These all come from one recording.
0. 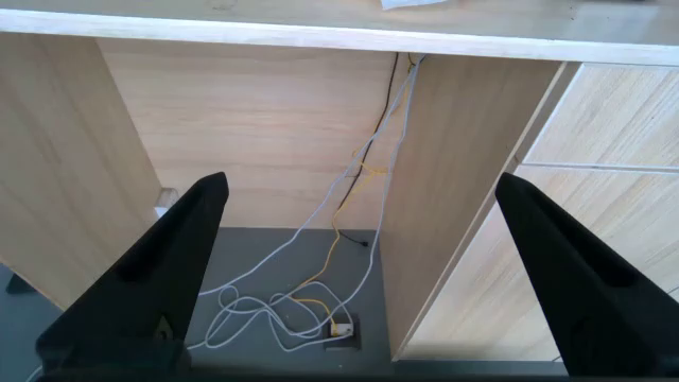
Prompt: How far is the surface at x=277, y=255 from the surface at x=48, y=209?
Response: 686 millimeters.

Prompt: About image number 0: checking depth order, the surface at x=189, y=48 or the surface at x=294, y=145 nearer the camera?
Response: The surface at x=189, y=48.

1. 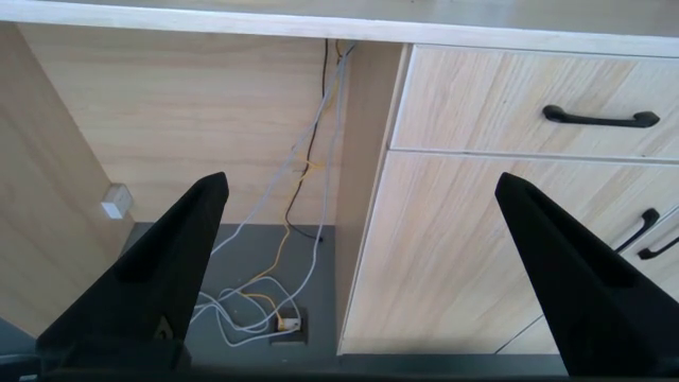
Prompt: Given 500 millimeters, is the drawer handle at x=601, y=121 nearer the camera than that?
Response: Yes.

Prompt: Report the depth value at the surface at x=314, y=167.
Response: 1119 millimeters.

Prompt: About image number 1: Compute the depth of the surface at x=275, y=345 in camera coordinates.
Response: 1079 millimeters.

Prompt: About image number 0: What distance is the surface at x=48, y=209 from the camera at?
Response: 705 millimeters.

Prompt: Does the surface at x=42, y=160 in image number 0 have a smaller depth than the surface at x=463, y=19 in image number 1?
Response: No.

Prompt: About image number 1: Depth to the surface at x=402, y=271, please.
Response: 610 millimeters.

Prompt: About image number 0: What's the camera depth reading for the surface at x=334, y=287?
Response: 1201 millimeters.

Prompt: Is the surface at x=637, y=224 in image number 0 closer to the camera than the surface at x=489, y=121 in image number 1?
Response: No.

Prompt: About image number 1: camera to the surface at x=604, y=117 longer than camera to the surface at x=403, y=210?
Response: No.

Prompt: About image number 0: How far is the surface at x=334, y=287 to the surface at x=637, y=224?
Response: 867 millimeters.

